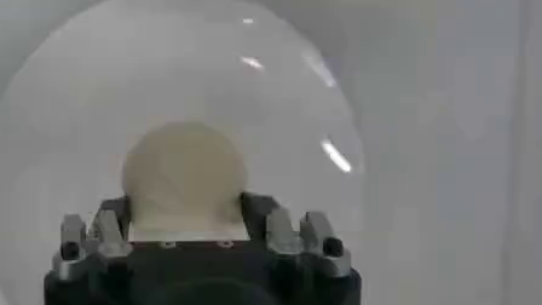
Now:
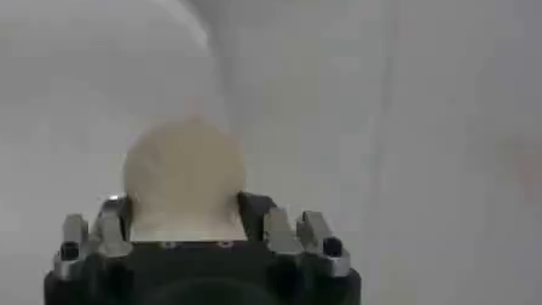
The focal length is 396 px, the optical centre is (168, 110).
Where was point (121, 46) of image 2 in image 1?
[254, 102]
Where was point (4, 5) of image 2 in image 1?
[147, 62]
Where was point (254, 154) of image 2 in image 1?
[381, 214]
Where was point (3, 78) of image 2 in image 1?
[141, 134]
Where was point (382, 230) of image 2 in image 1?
[521, 303]
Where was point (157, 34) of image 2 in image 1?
[291, 90]
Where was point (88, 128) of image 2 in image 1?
hidden
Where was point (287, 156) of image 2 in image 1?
[414, 217]
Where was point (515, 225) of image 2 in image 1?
out of view
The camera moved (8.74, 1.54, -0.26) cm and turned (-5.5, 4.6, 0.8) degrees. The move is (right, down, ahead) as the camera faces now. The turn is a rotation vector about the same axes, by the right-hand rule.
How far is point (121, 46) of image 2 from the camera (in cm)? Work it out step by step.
Match in image 1: (254, 102)
Lens distortion: small
Without the rotation = (254, 102) rotated by (5.5, -4.6, -0.8) degrees = (221, 63)
Shift in x = 221 - 121 = 100 px
Pixels from centre = 221 - 168 = 53 px
Depth = (focal length * move right - pixels from centre * move ahead) / shift = (396 * 8.74 - 53 * (-0.26)) / 100 = (3461.04 - (-13.78)) / 100 = 3474.82 / 100 = 34.7 cm
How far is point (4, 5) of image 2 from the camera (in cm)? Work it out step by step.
Match in image 1: (147, 62)
Lens distortion: small
Without the rotation = (147, 62) rotated by (5.5, -4.6, -0.8) degrees = (113, 23)
Shift in x = 113 - 4 = 109 px
Pixels from centre = 113 - 168 = -55 px
Depth = (focal length * move right - pixels from centre * move ahead) / shift = (396 * 8.74 - (-55) * (-0.26)) / 109 = (3461.04 - 14.3) / 109 = 3446.74 / 109 = 31.6 cm
